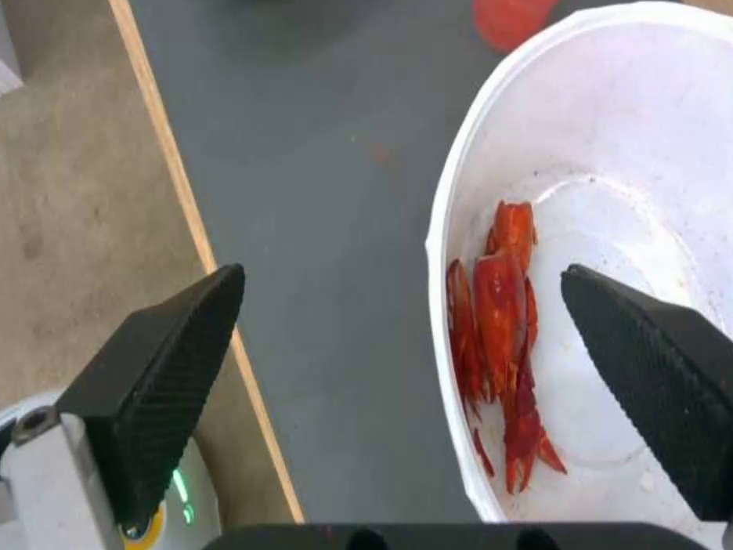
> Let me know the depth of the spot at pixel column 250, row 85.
11.0 inches from the camera.
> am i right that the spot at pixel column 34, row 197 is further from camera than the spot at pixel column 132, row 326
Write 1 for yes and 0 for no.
1
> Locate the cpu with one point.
I can't see the cpu here.
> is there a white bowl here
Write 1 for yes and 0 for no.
1
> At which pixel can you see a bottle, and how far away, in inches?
I don't see a bottle.
